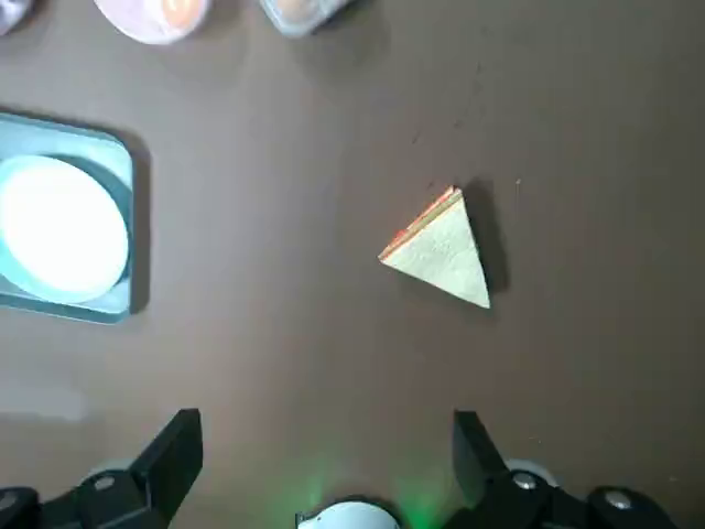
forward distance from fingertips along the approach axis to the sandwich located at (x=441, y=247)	34.0 cm
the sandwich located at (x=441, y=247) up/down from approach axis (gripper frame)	3.7 cm up
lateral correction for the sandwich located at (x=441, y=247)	10.7 cm to the right
